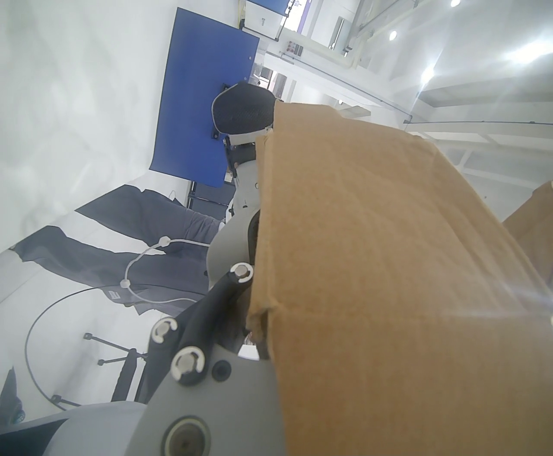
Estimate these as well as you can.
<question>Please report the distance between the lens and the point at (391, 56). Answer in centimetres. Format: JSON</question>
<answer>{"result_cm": 536}</answer>
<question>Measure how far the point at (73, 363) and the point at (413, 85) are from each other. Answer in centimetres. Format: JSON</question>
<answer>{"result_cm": 817}</answer>
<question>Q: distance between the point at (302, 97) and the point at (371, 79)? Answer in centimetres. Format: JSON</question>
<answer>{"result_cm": 211}</answer>
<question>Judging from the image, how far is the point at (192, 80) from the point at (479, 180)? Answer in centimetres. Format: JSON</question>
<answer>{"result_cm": 640}</answer>
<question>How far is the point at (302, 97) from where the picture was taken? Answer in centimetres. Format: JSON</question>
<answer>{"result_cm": 671}</answer>
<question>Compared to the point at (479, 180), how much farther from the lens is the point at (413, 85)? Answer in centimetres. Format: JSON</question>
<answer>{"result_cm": 79}</answer>
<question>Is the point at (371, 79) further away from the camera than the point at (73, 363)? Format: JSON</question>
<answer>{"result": true}</answer>
